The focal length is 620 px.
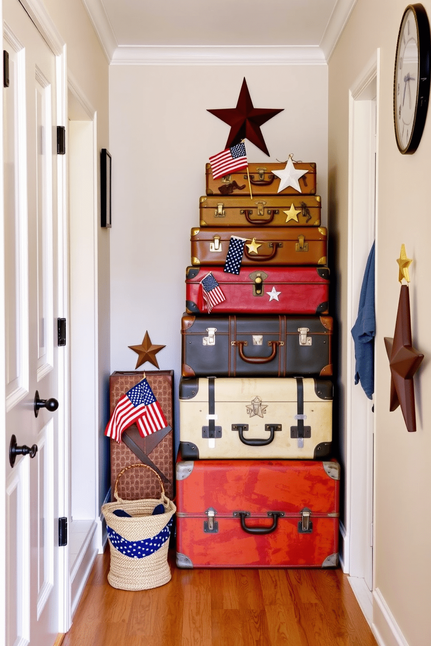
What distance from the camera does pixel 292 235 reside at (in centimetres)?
294

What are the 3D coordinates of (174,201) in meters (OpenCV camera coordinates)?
(-0.23, -0.68, 3.43)

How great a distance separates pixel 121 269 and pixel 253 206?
0.90m

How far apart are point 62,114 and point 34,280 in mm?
695

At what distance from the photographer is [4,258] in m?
1.60

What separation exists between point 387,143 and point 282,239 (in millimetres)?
893

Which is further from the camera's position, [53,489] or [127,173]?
[127,173]

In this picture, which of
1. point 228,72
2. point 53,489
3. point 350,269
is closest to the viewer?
point 53,489

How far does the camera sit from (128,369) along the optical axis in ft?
11.4

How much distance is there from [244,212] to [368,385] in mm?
1029

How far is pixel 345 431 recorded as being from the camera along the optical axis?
2840 millimetres

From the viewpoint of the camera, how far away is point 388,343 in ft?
6.57

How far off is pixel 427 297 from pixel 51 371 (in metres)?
1.28

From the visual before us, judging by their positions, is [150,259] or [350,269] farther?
[150,259]

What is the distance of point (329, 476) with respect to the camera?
112 inches

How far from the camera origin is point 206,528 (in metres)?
2.85

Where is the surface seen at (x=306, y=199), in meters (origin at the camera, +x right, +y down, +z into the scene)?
(0.44, -0.59, 2.94)

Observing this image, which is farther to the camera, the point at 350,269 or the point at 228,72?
the point at 228,72

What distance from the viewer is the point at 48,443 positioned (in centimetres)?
214

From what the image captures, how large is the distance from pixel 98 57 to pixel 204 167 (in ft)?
2.56

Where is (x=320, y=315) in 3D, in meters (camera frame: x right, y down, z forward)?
(0.50, -0.03, 2.95)

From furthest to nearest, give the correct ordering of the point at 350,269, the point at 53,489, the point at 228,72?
the point at 228,72 > the point at 350,269 > the point at 53,489

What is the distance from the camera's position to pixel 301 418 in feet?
9.41
